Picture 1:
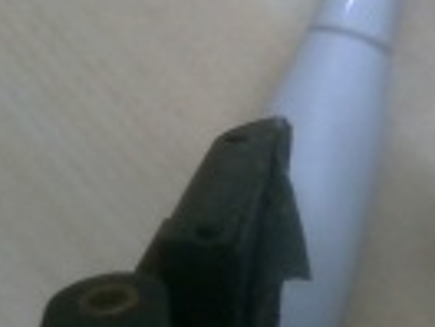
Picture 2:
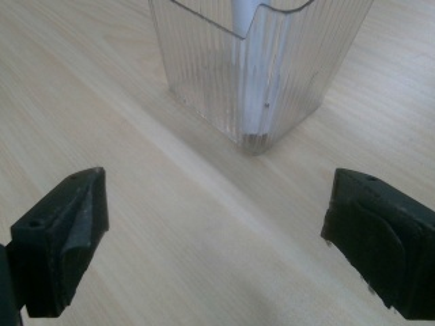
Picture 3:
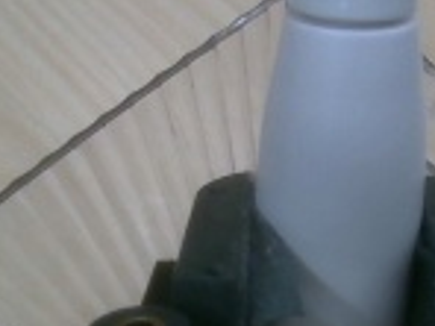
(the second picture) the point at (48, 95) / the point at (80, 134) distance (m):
0.06
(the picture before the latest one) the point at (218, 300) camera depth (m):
0.16
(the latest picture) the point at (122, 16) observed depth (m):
0.28
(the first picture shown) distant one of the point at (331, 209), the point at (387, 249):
point at (387, 249)
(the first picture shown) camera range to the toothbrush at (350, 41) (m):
0.14
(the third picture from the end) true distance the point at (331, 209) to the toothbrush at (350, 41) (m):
0.04
